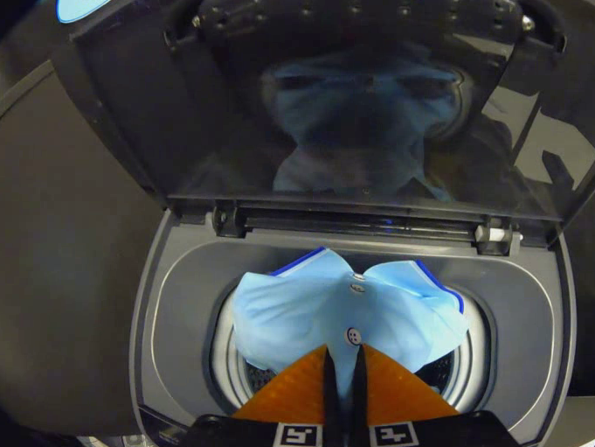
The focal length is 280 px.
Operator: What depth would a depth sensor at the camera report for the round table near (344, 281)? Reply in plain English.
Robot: I can't answer that: there isn't a round table in the photo.
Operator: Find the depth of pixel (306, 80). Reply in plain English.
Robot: 13.7 centimeters.
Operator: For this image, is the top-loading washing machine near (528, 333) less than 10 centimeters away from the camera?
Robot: no
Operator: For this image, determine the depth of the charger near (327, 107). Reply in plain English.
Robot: I can't tell, because I don't see any charger.
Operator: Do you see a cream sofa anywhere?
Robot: no
